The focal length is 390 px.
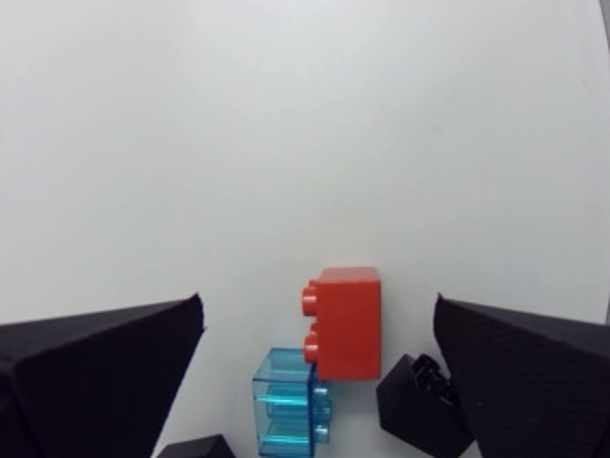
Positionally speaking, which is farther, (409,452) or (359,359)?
(409,452)

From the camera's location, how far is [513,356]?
6.7cm

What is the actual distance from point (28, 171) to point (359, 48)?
170mm

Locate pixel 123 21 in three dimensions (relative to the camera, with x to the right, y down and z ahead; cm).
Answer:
(-8.8, -9.7, 15.1)

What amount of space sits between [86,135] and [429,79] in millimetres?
151

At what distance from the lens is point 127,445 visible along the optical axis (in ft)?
0.217

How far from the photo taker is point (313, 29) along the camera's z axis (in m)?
0.140

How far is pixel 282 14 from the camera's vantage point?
142mm

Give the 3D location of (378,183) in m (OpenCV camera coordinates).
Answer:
(0.027, -0.017, 0.140)

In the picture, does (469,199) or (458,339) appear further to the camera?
(469,199)

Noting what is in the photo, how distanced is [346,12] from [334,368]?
132 millimetres

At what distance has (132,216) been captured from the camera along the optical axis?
0.152 metres

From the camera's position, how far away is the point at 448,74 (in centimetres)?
13.4

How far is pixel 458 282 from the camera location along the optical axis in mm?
137

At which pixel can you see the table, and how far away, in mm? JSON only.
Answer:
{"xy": [504, 132], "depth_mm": 133}

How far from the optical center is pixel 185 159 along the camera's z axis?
149 millimetres

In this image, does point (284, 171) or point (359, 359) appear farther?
point (284, 171)

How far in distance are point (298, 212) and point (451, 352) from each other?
75 millimetres
